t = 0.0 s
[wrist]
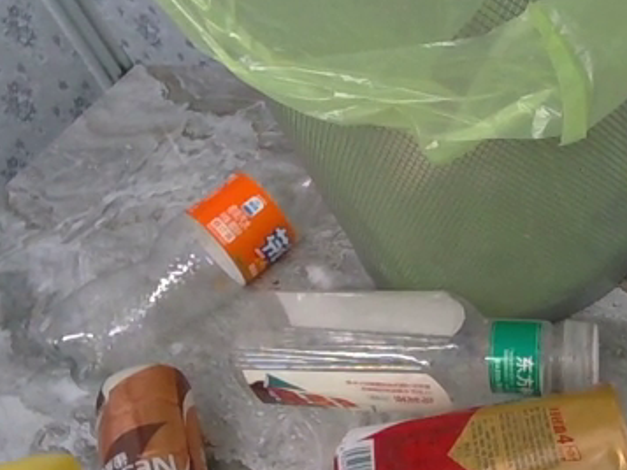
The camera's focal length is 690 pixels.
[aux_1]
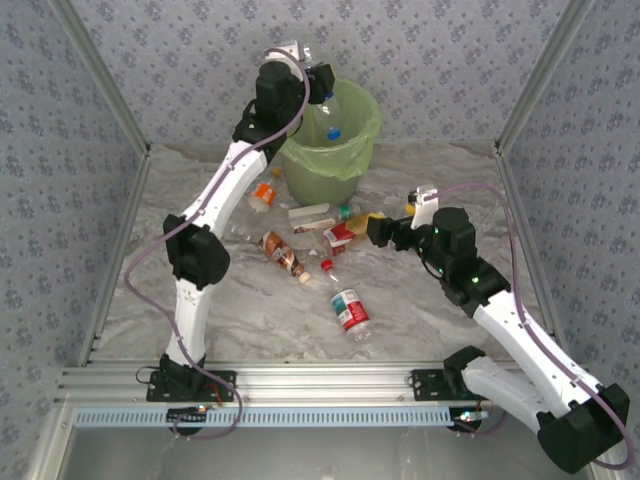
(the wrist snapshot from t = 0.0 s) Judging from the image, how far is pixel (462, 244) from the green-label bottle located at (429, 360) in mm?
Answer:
approx 64 millimeters
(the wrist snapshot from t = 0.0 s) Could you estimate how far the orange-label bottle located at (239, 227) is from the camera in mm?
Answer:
I'd estimate 491 millimeters.
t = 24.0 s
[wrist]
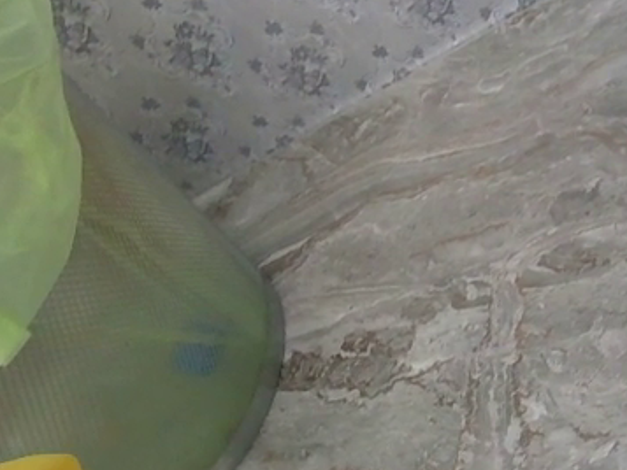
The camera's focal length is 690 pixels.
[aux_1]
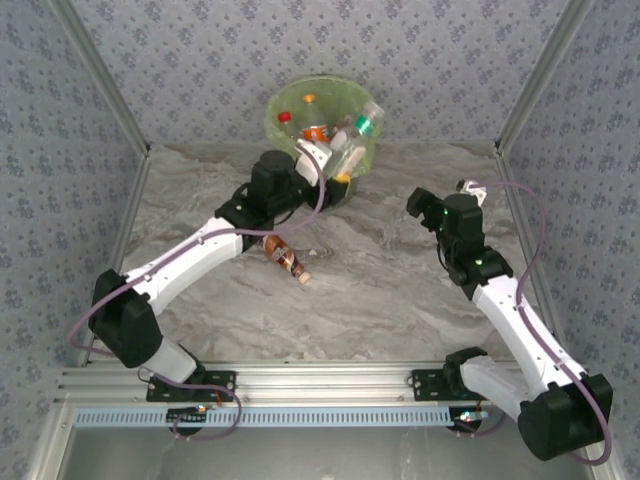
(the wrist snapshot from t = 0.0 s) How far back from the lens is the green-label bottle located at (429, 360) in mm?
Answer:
Around 361 millimeters.
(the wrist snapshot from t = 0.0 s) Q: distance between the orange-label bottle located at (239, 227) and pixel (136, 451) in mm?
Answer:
roughly 167 millimeters
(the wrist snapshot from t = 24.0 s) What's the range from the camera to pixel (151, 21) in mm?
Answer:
Somewhere near 509 millimeters.
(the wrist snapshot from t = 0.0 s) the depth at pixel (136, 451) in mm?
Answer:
About 386 millimeters from the camera.
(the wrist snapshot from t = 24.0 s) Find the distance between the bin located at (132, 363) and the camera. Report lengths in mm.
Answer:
349 millimeters from the camera.
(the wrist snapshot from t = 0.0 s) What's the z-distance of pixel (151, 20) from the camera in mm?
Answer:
Depth: 843 millimeters.
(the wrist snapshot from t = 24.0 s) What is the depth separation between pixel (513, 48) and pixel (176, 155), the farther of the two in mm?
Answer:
Roughly 110 millimeters farther from the camera.
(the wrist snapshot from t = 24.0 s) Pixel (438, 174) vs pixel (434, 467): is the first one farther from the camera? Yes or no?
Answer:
Yes
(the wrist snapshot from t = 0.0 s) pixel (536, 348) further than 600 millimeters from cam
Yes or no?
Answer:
No
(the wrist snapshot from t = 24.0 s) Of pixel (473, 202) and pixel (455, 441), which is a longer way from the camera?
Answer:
pixel (473, 202)
